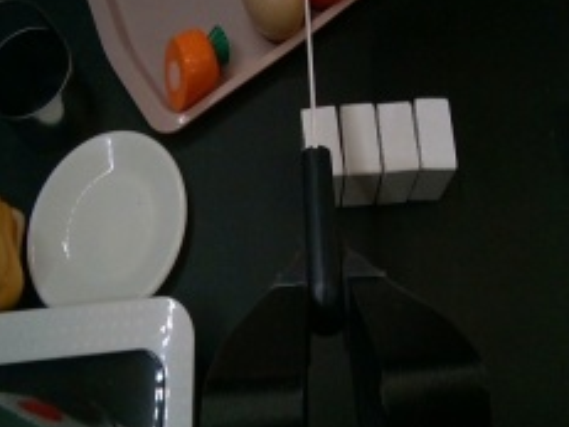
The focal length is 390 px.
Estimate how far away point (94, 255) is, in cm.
25.5
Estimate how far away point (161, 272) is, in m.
0.248
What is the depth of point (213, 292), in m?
0.258
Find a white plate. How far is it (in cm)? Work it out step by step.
Pixel: (107, 223)
Endpoints: (29, 224), (186, 209)
Span in the image = √((186 - 29)² + (224 - 209)²) = 158 px
True span ≈ 10.6 cm
Depth = focal length × true span / span in the image = 390 × 10.6 / 158 = 26.2 cm
